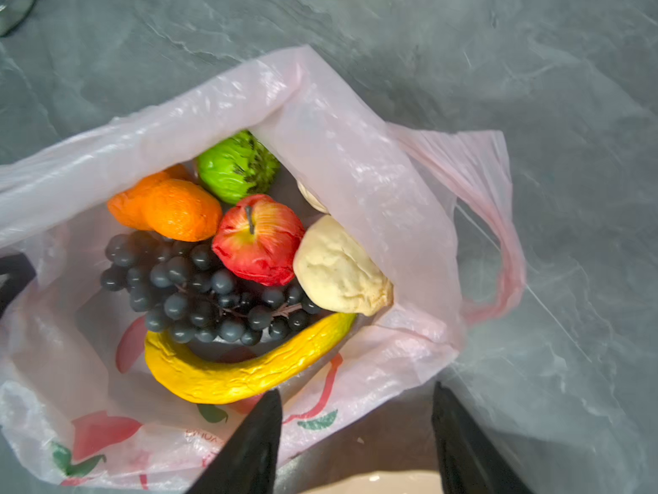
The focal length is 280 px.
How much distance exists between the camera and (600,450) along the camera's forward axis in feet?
0.684

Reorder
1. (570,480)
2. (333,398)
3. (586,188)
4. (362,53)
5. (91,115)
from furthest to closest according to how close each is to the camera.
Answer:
(91,115), (362,53), (586,188), (570,480), (333,398)

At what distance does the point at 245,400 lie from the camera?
0.255m

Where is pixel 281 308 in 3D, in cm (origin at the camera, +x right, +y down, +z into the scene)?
(-3.9, 4.8, 24.9)

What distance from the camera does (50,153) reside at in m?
0.164

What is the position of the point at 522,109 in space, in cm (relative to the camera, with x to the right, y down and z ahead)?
(18.7, -12.5, 25.4)

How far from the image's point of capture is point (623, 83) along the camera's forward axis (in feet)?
0.794

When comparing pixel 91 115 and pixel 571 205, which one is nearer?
pixel 571 205

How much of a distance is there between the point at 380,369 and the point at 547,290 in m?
0.168

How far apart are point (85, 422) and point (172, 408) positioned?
0.054 m

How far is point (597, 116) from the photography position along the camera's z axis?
0.794ft

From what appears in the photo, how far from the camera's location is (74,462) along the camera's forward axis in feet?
0.678

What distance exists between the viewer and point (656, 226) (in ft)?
0.727

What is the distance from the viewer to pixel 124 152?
15.8 cm

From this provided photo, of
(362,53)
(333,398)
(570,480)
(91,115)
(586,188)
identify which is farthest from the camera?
(91,115)

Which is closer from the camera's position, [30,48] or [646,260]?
[646,260]

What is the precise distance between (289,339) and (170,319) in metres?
0.090

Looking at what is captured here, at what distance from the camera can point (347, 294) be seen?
20.1 cm

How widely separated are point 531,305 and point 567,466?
11.8cm

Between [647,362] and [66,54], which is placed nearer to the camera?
[647,362]

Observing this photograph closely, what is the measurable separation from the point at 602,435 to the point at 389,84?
1.116ft

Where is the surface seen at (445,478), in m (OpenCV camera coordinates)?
(0.034, 0.062, 0.080)

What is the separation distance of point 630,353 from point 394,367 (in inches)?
8.26
